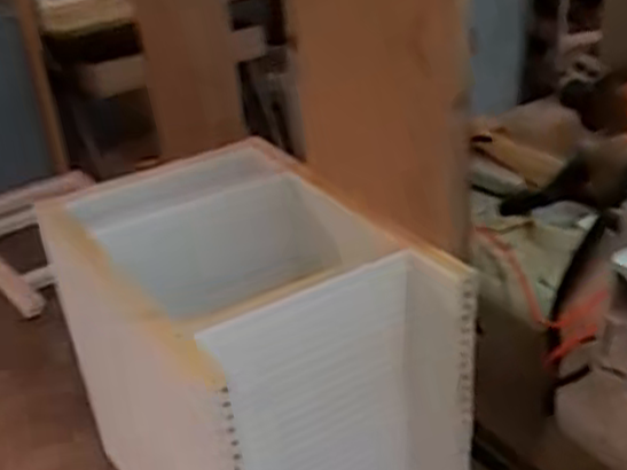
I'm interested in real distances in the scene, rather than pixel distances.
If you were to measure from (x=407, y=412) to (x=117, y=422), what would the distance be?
45.4 cm

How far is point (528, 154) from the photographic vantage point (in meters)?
1.342

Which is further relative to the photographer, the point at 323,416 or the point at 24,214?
the point at 24,214

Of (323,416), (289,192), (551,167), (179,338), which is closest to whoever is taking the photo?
(179,338)

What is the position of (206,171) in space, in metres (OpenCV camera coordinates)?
(-0.126, -0.074, 1.060)

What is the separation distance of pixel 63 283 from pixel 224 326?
1.043 ft

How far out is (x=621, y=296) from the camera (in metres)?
0.474

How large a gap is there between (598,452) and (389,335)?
28.7cm

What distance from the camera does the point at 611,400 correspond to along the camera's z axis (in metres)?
0.823

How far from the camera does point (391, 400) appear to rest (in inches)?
34.92

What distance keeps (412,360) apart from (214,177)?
34.2 centimetres

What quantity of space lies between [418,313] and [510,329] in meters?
0.333

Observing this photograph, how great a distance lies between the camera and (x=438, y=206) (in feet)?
3.984

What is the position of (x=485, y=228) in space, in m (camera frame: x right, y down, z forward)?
(0.252, -0.010, 1.251)

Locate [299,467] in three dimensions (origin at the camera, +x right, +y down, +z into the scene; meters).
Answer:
(-0.015, 0.246, 0.900)

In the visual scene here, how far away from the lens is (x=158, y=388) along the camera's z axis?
1.055m

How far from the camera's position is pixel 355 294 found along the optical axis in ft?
2.670

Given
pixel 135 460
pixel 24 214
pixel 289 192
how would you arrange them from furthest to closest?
1. pixel 24 214
2. pixel 135 460
3. pixel 289 192

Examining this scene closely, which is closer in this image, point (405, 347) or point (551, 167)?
point (405, 347)

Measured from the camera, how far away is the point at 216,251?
1.091 meters

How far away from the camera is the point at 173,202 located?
41.25 inches

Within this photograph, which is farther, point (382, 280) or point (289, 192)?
point (289, 192)

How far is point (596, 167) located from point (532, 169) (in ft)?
0.645
